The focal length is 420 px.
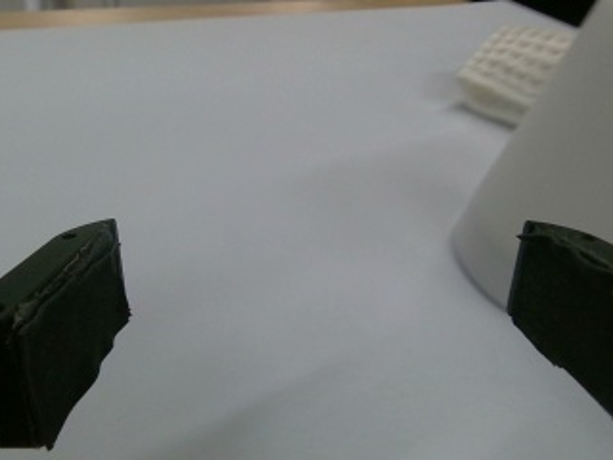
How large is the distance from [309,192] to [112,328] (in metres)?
0.162

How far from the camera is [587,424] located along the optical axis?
0.551ft

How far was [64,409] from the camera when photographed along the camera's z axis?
0.067m

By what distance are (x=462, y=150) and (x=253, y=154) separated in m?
0.148

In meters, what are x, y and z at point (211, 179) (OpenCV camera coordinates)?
(-0.052, -0.028, 0.225)

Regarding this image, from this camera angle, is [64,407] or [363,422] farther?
[363,422]

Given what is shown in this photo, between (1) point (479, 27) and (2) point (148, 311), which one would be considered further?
(1) point (479, 27)

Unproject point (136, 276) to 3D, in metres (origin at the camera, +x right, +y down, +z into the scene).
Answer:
(-0.073, 0.020, 0.172)

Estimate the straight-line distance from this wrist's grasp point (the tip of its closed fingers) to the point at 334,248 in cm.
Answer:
9.4

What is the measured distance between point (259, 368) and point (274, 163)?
0.420 ft

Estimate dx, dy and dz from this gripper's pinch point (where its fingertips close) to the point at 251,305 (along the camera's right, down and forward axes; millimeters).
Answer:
(-24, 24, 61)

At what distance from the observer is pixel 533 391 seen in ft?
0.569

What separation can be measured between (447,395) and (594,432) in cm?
5.7

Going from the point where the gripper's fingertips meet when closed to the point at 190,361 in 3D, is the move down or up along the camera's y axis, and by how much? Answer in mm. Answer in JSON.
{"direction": "down", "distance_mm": 42}

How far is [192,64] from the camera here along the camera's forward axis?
316mm

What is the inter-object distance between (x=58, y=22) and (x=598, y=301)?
1.426ft

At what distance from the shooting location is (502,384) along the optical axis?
17.3 centimetres

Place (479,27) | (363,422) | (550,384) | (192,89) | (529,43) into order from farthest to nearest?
1. (479,27)
2. (529,43)
3. (192,89)
4. (550,384)
5. (363,422)

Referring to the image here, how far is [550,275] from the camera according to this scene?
83mm

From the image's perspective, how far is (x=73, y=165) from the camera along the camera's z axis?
0.211 metres

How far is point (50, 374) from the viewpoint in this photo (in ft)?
0.208

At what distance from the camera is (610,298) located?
2.83 inches

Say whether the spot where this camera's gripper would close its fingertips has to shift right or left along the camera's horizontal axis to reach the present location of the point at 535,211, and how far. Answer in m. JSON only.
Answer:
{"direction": "right", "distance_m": 0.098}

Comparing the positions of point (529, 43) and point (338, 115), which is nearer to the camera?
point (338, 115)

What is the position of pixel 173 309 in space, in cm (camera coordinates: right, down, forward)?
(-5.4, 3.2, 16.6)

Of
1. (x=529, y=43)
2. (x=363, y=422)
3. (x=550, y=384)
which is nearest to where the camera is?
(x=363, y=422)
